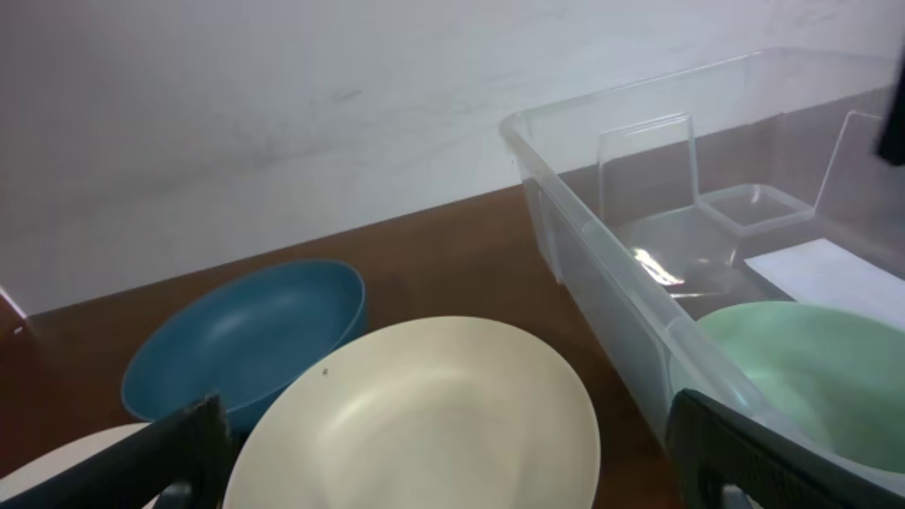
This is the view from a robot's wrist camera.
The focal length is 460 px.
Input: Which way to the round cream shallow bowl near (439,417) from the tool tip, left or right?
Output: Left
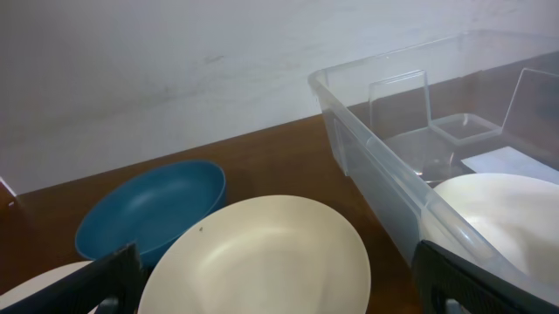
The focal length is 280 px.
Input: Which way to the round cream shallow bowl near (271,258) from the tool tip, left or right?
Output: Left
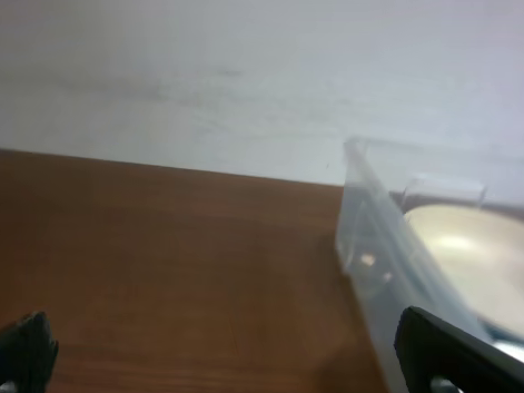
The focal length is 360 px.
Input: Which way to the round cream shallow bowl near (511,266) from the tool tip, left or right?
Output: Right
